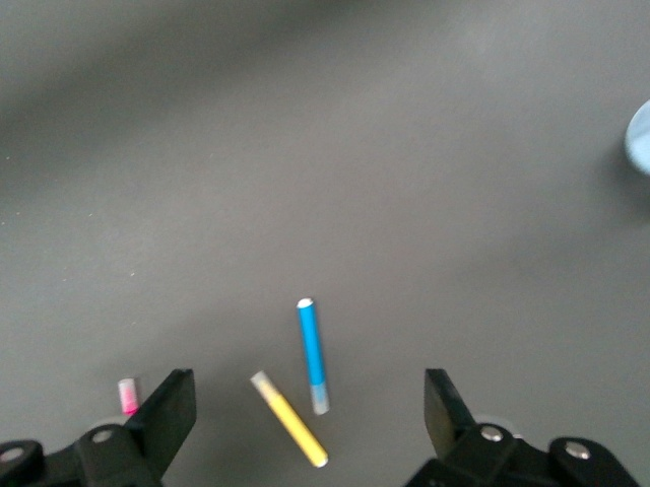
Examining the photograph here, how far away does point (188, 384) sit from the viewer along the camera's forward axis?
150 millimetres

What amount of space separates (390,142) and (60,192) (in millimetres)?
377

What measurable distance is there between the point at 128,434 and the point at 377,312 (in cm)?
34.6

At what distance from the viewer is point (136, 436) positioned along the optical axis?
0.377 feet

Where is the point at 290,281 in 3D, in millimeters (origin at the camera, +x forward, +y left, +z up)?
(442, 41, -41)

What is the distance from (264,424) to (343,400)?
10.0 centimetres

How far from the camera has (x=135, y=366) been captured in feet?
1.52

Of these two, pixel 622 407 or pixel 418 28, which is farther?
pixel 622 407

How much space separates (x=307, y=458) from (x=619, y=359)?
371 millimetres

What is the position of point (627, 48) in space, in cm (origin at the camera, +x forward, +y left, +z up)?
(39.4, -30.2, 19.9)

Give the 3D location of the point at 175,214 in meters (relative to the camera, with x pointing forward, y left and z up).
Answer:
(0.440, 0.171, 0.034)

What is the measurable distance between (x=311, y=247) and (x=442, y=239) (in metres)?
0.14

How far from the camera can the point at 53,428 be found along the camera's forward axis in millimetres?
481

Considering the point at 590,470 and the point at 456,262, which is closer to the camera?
the point at 590,470

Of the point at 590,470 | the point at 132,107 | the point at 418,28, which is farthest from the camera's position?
the point at 132,107

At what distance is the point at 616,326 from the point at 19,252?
684mm

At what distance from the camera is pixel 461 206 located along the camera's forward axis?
42.1 centimetres

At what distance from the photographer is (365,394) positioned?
0.45 m

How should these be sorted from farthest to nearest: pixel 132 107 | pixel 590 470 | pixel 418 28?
1. pixel 132 107
2. pixel 418 28
3. pixel 590 470

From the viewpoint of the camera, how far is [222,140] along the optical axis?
0.43m

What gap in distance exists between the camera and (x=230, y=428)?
467mm

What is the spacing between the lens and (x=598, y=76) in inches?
15.67
